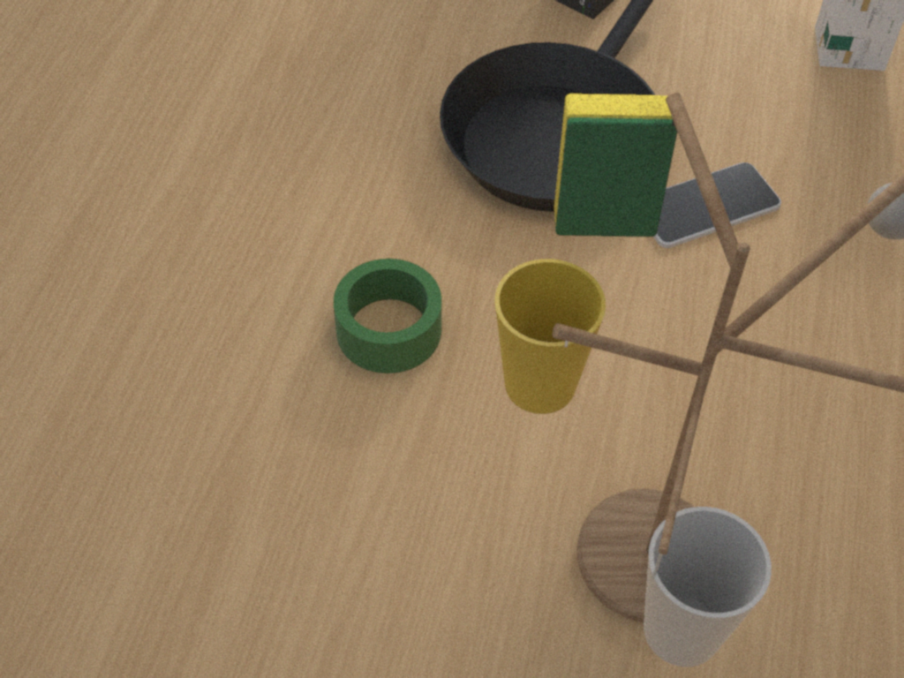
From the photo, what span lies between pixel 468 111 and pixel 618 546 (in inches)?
21.59

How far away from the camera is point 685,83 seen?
56.33 inches

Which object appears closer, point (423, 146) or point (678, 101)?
point (678, 101)

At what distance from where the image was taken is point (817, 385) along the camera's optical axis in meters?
1.183

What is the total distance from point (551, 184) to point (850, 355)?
0.355 m

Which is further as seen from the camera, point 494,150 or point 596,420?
point 494,150

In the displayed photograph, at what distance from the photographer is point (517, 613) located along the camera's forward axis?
1.042 m

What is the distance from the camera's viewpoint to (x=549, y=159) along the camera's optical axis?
135.0 cm

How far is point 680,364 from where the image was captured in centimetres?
83.6

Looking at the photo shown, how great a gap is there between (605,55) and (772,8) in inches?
10.39

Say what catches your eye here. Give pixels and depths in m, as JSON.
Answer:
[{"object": "phone", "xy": [692, 212], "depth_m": 1.302}, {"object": "pan", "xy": [526, 109], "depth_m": 1.397}]

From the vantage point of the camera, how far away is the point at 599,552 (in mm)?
1061

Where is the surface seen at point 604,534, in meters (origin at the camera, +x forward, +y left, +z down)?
(1.071, -0.131, 0.168)

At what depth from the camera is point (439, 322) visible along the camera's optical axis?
1.180 m

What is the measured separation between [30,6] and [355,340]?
0.670 meters

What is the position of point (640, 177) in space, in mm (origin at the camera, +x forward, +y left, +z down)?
(836, -126, -109)

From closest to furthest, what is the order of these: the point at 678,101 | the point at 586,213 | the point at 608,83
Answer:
the point at 678,101 < the point at 586,213 < the point at 608,83

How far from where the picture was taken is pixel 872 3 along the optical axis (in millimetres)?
1373
